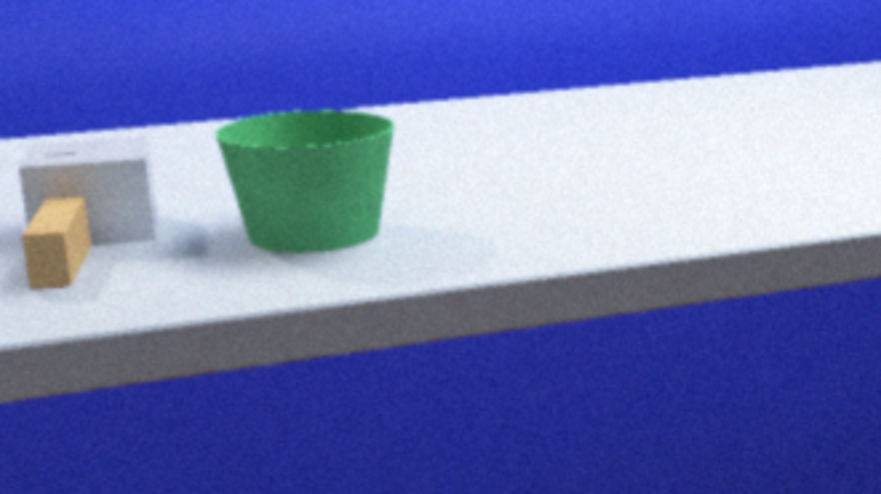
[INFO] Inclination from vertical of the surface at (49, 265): 0°
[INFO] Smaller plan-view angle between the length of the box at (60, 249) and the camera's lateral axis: 86°
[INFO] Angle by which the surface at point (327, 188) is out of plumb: 12°
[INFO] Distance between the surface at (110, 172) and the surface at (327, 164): 5.5 inches
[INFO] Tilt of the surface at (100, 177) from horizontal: 89°
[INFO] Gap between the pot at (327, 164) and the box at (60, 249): 3.3 inches
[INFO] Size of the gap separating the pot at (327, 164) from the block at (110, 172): 1.8 inches
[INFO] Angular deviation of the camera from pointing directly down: 74°
